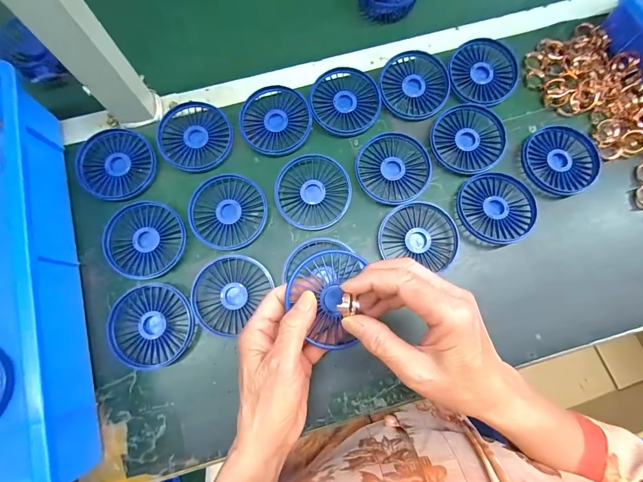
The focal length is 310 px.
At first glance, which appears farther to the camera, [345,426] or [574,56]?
[574,56]

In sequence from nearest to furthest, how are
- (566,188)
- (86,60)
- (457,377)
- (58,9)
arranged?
1. (457,377)
2. (58,9)
3. (86,60)
4. (566,188)

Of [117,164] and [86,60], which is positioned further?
[117,164]

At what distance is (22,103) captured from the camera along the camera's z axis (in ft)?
1.122

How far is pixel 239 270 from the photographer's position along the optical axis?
0.351 metres

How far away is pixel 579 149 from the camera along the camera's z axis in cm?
37.4

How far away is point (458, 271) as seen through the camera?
35.7cm

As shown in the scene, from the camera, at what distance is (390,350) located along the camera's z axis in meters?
0.223

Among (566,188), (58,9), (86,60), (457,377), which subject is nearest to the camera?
(457,377)

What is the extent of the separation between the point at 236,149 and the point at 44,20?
19.1 centimetres

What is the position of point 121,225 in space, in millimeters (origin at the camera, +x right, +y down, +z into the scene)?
(-226, -17, 359)

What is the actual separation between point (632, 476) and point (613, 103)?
15.97 inches

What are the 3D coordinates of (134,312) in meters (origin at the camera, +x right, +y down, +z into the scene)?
(-0.202, 0.078, 0.341)

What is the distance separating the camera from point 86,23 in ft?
0.964

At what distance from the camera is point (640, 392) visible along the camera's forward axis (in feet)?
2.240

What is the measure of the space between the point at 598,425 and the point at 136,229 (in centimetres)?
48.2

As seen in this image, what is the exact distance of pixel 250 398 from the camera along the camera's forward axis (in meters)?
0.232

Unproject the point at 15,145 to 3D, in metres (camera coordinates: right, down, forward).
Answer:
(-0.301, -0.094, 0.317)

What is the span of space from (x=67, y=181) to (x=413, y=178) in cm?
41.5

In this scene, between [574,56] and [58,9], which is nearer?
[58,9]

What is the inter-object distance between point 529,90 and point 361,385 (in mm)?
424

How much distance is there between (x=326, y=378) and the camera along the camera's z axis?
13.11 inches

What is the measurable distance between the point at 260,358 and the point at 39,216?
10.61 inches
